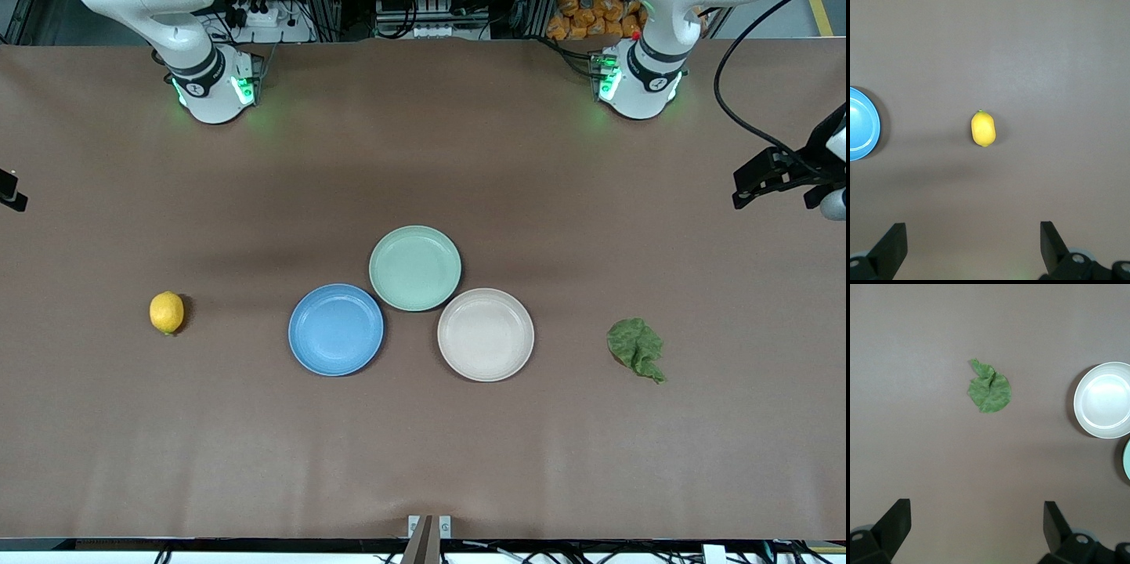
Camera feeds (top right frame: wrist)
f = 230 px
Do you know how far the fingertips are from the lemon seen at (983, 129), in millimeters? The lemon seen at (983, 129) is 395 millimeters away.
